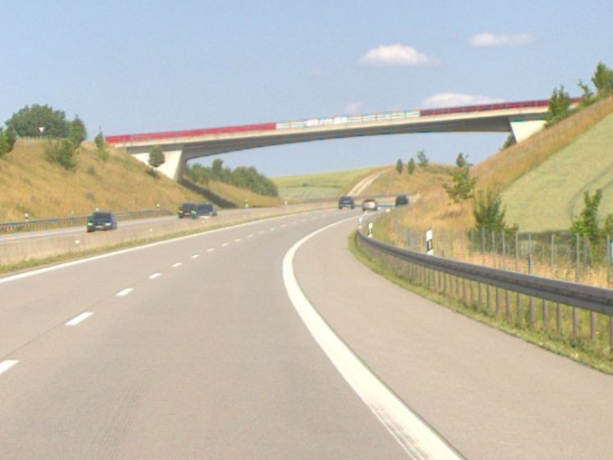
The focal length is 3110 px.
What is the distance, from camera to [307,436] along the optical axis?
72.6ft

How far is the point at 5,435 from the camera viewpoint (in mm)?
21942

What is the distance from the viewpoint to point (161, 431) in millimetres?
22425

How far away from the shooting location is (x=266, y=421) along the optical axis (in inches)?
935

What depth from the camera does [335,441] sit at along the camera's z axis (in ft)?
70.6
